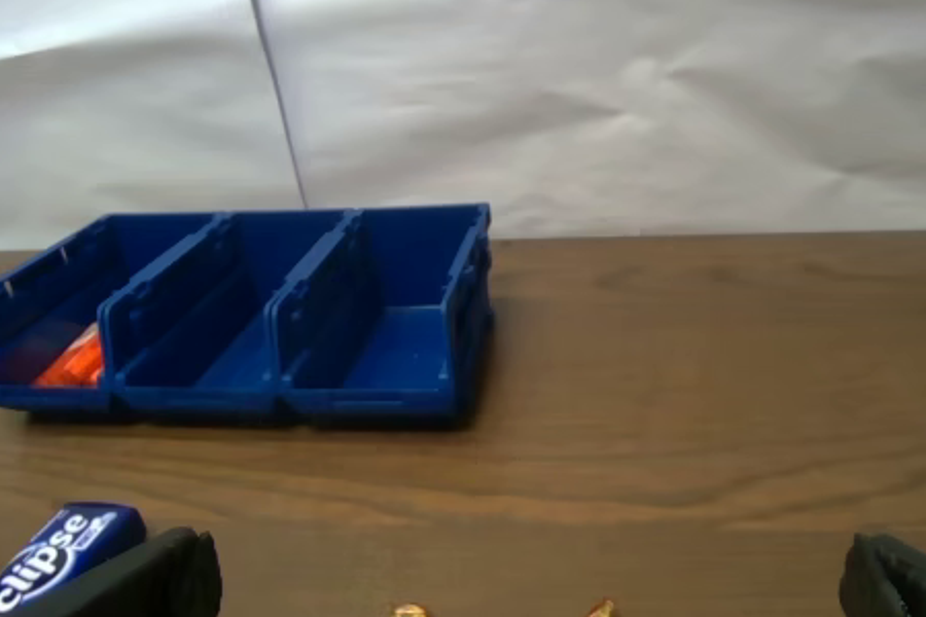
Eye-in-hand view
1. If this photo were rotated a quarter turn clockwise, which part would the blue pack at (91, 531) end up in, bottom or top?
Top.
2. Were the blue pack exchanged with an item placed at the very middle of the picture, in which direction, right or left, would the item be carried?
Left.
